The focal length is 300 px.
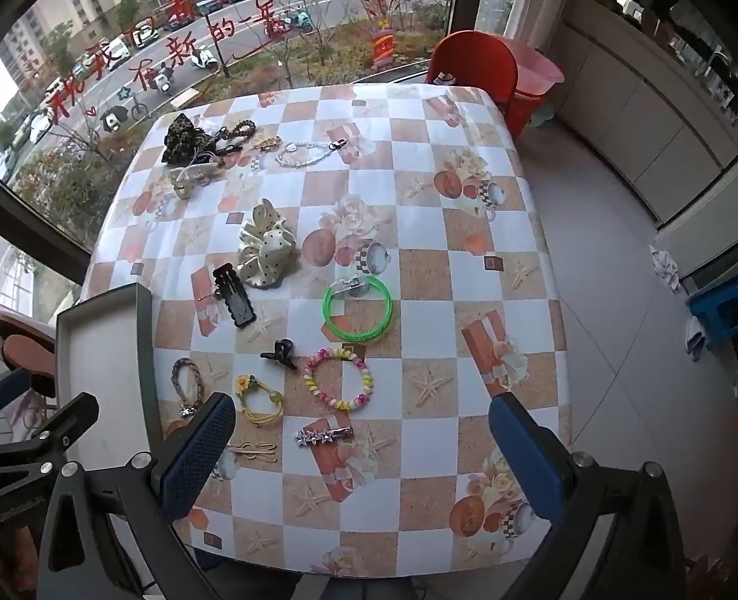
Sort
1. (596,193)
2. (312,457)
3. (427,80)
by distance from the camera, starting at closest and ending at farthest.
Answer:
(312,457) < (427,80) < (596,193)

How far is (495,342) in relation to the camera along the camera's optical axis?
0.326 metres

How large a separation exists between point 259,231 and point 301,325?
128mm

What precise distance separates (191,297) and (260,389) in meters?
0.156

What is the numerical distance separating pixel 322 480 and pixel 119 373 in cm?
31.2

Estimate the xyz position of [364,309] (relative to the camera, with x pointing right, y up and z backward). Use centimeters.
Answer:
(-0.5, -1.1, -34.1)

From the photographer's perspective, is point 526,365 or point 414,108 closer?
point 526,365

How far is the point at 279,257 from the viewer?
1.107ft

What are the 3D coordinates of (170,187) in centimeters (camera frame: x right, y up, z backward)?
(-33.8, 19.6, -40.7)

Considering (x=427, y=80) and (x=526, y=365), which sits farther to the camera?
(x=427, y=80)

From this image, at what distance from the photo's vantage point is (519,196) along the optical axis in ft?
1.274

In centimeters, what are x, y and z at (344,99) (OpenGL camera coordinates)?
(-4.4, 37.6, -47.2)

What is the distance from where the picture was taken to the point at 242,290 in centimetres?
34.5

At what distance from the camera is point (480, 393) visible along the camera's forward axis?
30.8cm

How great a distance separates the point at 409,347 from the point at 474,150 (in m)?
0.334

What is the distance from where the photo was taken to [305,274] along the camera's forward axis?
0.355 m

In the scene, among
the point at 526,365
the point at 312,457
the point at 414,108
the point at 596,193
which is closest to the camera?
the point at 312,457

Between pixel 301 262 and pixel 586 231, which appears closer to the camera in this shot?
pixel 301 262

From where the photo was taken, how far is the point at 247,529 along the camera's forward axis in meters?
0.252

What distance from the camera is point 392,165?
0.411 metres

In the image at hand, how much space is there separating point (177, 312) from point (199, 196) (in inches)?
7.53

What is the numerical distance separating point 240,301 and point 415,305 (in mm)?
208

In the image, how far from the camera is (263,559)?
237 millimetres
